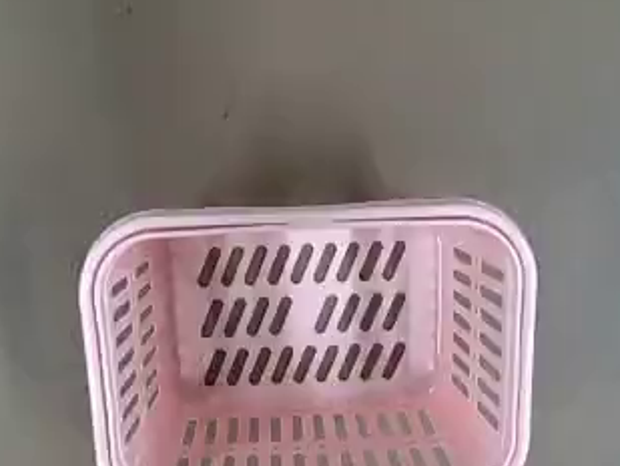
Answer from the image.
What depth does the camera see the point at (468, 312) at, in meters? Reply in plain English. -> The distance from the camera to the point at (468, 312) is 0.566 meters.
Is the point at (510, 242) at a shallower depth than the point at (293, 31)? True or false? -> true
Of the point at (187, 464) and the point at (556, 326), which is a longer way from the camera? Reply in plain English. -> Comparing the point at (187, 464) with the point at (556, 326), the object at greater depth is the point at (556, 326).
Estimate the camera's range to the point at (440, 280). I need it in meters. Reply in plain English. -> Relative to the camera, the point at (440, 280) sits at a depth of 0.614 meters.
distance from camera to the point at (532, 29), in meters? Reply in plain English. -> Measured from the camera, the point at (532, 29) is 0.594 meters away.
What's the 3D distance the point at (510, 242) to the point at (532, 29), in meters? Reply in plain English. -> The Euclidean distance from the point at (510, 242) to the point at (532, 29) measures 0.200 meters.
